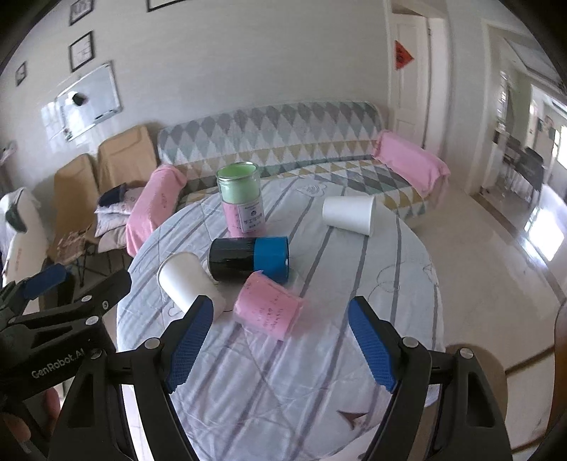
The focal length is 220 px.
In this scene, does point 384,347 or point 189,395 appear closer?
point 384,347

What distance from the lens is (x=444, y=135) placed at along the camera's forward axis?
173.3 cm

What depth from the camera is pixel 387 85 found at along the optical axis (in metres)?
1.33

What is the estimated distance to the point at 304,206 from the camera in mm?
444

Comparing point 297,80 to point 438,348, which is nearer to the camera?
point 438,348

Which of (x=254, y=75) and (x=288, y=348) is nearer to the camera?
(x=288, y=348)

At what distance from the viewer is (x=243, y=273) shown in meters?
0.29

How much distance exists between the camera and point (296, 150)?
1.32 m

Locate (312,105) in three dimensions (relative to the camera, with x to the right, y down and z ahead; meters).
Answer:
(0.227, -0.936, 1.273)

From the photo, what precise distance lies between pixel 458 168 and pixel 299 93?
194.5 centimetres

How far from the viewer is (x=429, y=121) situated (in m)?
1.80

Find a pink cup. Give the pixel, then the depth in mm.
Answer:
(268, 310), 223 mm

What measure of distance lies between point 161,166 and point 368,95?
164.9 cm

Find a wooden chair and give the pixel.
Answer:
(559,354)

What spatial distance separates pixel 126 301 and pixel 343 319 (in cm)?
34.8

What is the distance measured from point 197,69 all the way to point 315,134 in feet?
3.01

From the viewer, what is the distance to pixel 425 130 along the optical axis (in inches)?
75.09

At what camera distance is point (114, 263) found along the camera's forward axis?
1344 mm

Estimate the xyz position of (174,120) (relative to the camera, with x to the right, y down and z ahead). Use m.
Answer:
(-0.712, -0.826, 1.193)

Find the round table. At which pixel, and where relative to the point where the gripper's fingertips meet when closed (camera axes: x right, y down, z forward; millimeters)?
(407, 295), offset (180, 39, 136)
